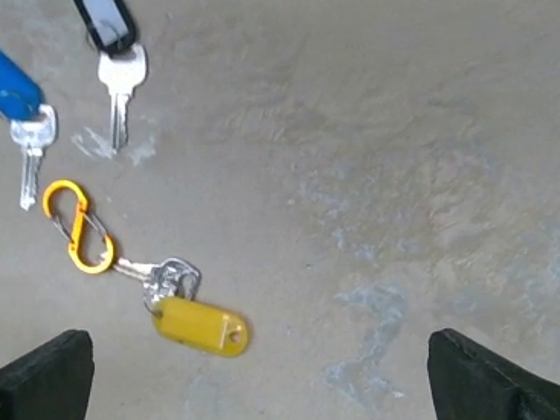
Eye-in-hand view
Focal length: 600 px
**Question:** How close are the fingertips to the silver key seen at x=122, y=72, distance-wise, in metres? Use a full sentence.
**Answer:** The distance separating the silver key seen at x=122, y=72 from the fingertips is 0.201 meters.

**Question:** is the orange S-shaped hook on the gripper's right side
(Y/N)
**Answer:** N

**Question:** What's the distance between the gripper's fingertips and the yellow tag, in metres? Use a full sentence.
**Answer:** The distance separating the yellow tag from the fingertips is 0.140 meters.

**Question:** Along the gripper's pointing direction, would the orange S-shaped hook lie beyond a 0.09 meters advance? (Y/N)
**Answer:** Y

